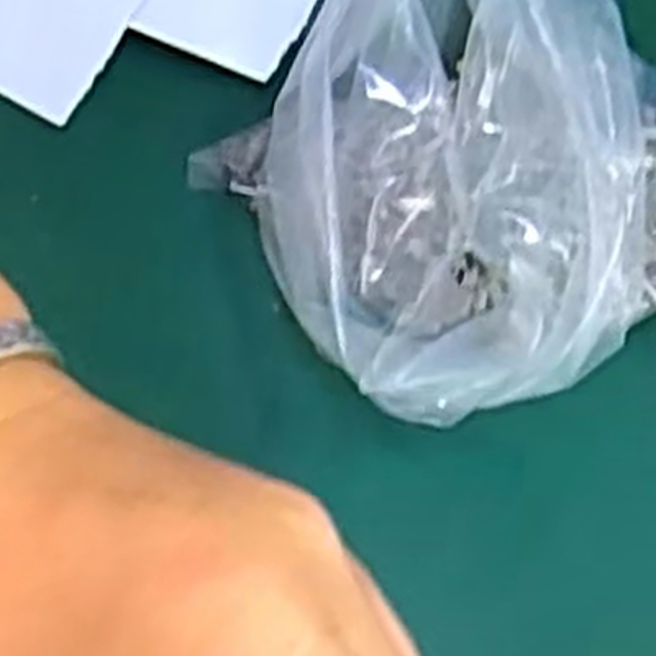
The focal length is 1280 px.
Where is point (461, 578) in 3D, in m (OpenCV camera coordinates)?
(0.028, 0.054, 0.286)

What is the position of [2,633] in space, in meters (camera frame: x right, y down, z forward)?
(-0.047, 0.044, 0.186)

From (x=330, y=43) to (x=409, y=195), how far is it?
0.126 ft

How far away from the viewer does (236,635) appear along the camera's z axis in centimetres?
17.9

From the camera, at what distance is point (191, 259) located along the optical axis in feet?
0.999

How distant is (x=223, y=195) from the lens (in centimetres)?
30.8

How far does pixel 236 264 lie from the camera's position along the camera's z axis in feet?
0.995

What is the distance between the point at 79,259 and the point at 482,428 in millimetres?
102

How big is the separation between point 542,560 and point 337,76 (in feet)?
0.377

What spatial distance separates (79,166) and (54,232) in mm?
18

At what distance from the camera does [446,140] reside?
27.8 cm

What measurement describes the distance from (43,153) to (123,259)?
34 mm

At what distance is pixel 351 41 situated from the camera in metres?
0.282

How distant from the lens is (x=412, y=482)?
291 mm

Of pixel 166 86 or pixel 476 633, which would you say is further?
pixel 166 86

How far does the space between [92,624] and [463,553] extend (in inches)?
4.82

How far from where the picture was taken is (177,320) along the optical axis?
0.300 m

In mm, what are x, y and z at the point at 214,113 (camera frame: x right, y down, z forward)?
(-28, -52, 311)

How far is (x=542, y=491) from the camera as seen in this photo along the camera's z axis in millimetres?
293
